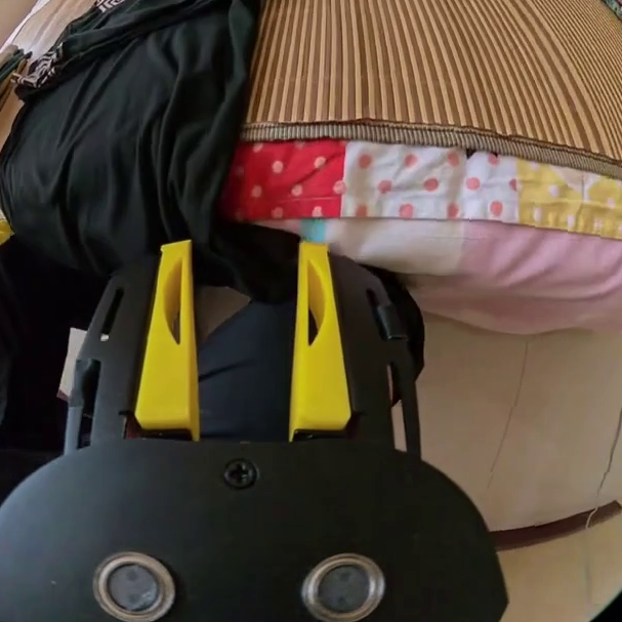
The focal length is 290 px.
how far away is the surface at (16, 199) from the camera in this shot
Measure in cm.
22.6
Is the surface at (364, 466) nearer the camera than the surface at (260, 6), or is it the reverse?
surface at (364, 466)
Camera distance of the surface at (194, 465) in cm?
4.9
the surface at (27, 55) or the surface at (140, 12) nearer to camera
surface at (140, 12)
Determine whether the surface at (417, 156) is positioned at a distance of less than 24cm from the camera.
yes
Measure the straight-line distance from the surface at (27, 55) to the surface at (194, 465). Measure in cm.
95.8
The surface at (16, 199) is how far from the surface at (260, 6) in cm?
39.9
